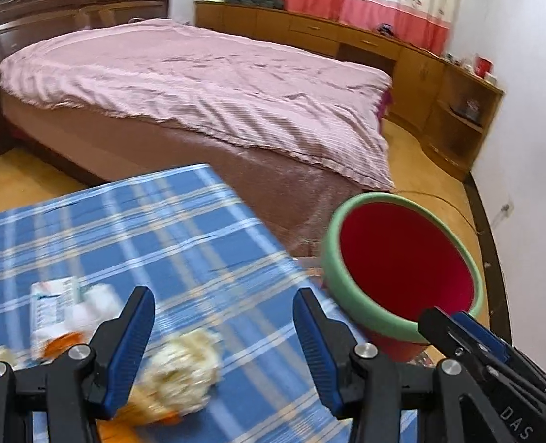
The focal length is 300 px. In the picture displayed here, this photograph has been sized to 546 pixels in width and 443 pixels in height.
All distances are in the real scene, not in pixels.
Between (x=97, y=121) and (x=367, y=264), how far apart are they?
97.1cm

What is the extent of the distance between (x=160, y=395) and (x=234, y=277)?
16.3 centimetres

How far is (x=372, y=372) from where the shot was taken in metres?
0.071

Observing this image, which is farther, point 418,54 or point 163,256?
point 418,54

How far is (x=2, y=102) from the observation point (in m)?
1.079

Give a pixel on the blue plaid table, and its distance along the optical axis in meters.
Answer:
(143, 234), 0.343 meters

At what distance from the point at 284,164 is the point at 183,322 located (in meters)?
0.562

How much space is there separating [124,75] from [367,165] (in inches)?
38.17

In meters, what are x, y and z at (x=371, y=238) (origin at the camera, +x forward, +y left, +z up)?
(0.482, -0.163, -0.028)

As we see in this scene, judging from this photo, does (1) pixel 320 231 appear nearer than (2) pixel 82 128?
Yes

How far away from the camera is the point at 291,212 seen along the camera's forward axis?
2.637 feet

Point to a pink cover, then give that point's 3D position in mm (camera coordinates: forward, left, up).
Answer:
(197,87), at (912, 241, 447)

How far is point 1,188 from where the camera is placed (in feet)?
3.451

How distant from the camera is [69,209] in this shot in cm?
34.5

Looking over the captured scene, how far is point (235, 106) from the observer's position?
2.740ft

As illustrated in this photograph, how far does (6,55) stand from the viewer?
1090 millimetres

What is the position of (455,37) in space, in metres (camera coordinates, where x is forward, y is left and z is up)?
(2.247, -1.955, 1.815)

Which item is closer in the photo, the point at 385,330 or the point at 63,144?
the point at 385,330

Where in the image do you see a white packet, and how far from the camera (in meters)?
(54, 303), 0.224 meters

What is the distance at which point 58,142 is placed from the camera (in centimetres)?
106.1

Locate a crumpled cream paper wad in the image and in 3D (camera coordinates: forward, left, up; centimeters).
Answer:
[182,372], at (19.1, 6.2, -10.9)
